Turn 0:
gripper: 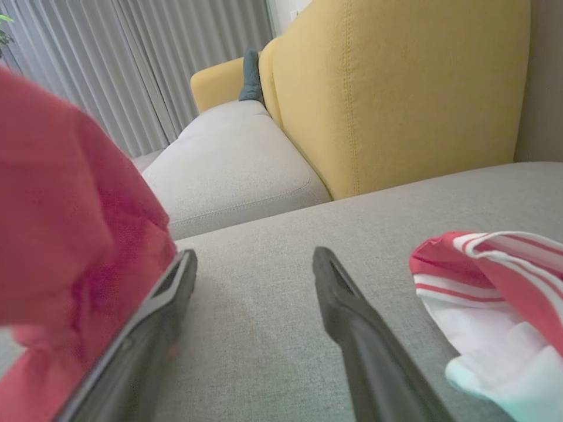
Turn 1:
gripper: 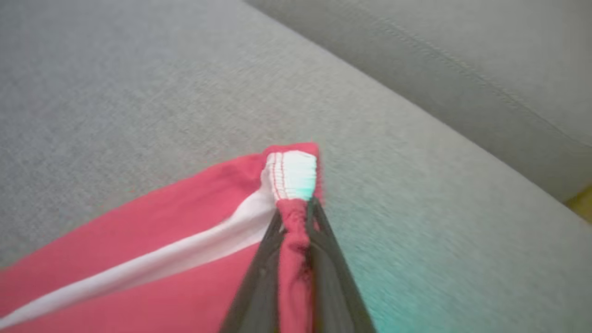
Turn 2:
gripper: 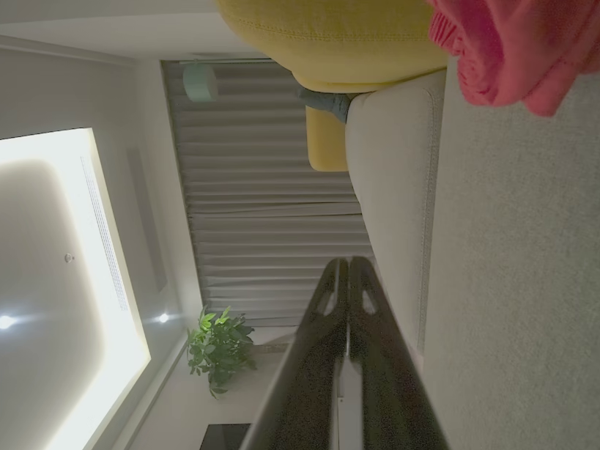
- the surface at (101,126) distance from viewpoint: 3242 mm
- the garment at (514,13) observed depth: 92 mm
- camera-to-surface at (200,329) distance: 3782 mm
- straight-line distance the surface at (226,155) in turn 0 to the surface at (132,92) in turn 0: 3150 mm
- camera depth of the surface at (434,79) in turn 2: 596 mm
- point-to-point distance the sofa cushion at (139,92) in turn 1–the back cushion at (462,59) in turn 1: 308 mm
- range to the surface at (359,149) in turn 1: 137 mm
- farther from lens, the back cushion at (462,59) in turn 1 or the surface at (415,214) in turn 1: The back cushion at (462,59) in turn 1
